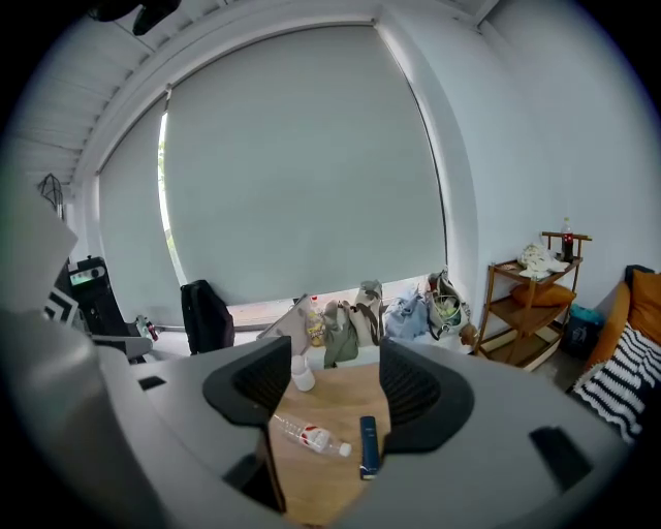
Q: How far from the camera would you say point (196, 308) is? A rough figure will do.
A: Approx. 66 cm
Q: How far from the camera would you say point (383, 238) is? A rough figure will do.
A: Approx. 77 cm
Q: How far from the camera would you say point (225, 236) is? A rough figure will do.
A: Approx. 77 cm
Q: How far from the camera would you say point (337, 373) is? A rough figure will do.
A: Approx. 51 cm
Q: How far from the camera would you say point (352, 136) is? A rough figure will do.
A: Approx. 66 cm
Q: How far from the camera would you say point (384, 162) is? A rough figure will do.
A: Approx. 69 cm
